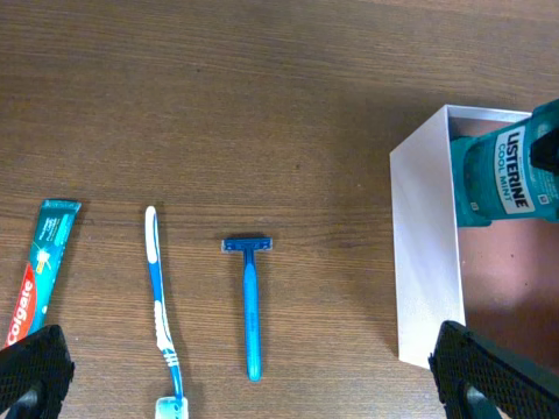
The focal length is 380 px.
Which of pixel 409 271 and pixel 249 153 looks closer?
pixel 409 271

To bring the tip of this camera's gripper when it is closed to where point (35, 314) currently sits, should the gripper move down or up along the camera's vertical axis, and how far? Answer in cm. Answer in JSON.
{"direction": "down", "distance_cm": 4.5}

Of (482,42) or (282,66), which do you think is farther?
(482,42)

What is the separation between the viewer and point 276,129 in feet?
1.192

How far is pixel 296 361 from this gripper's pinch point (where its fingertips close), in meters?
0.235

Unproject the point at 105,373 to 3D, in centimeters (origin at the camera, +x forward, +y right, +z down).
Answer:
(28.5, -13.6, 12.8)

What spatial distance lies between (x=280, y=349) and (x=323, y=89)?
0.824 ft

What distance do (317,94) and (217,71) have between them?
102 millimetres

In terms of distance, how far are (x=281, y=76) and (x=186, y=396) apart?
303 millimetres

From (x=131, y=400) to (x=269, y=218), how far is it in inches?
7.25

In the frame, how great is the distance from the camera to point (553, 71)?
0.436m

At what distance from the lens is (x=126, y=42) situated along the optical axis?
36.4cm

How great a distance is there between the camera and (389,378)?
0.320 metres

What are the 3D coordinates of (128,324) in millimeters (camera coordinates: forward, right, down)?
(297, -122, 93)

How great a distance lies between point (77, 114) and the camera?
13.22 inches

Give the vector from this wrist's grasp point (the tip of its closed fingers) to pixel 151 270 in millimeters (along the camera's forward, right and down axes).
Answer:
(207, -97, 16)

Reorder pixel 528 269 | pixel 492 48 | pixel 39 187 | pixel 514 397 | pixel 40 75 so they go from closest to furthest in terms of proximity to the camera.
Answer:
pixel 514 397 → pixel 39 187 → pixel 40 75 → pixel 528 269 → pixel 492 48

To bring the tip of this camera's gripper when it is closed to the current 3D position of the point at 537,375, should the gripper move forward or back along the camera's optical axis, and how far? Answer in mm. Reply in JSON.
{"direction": "back", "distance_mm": 26}

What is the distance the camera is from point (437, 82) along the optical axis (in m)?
0.408

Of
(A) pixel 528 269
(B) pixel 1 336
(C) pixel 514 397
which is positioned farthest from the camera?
(A) pixel 528 269

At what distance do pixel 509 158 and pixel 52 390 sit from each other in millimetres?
283

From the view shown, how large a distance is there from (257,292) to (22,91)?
28.4 cm

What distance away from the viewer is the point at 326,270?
0.335m

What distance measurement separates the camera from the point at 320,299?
0.328 m

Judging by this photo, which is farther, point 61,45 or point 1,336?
point 61,45

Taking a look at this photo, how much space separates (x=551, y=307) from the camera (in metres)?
0.358

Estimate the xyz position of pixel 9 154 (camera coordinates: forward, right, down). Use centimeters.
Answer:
(31.6, -23.8, -4.9)
